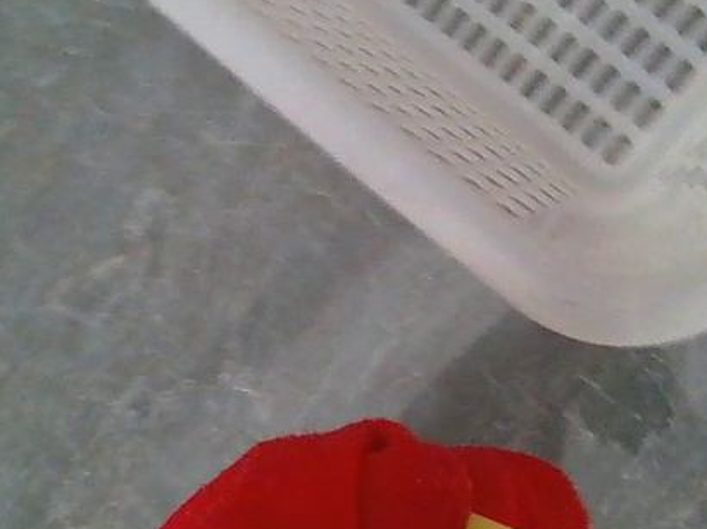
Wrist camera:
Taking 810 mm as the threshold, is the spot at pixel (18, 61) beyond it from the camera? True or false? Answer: false
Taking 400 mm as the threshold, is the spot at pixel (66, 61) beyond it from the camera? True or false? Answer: false
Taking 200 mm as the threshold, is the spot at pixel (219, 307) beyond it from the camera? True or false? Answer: true
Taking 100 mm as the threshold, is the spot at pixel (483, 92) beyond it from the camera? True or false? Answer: true
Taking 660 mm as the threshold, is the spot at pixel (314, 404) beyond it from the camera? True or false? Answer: false
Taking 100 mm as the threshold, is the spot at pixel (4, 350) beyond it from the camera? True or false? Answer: true
